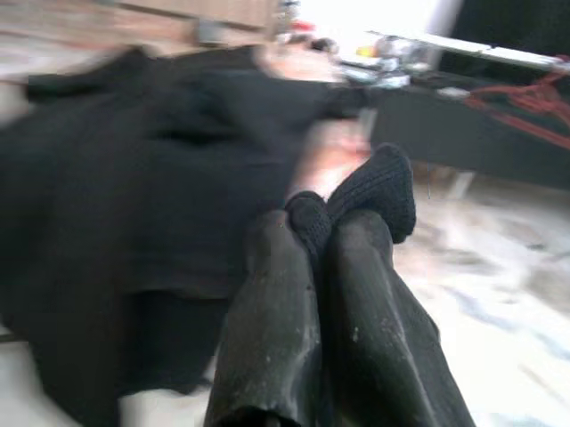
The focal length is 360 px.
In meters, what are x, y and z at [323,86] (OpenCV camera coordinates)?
(0.028, -0.099, 0.276)

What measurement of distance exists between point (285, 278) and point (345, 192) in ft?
0.129

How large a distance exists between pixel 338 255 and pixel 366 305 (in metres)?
0.014

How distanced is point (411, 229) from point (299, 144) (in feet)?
0.385

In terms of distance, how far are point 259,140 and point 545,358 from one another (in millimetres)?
1339

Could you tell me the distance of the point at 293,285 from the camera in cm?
6.3

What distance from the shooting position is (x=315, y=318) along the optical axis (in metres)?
0.060

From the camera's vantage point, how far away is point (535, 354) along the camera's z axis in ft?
3.697

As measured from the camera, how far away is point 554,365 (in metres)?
1.105

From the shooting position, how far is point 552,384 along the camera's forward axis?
1.039m

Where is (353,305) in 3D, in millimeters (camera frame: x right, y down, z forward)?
(11, 15, 61)

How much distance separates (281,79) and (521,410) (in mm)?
1127

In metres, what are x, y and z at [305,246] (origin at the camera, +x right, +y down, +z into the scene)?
(0.004, 0.007, 0.077)

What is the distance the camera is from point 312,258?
75 millimetres

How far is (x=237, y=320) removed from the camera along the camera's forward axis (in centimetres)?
6.2

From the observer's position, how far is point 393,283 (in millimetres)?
67

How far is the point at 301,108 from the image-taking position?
0.757ft
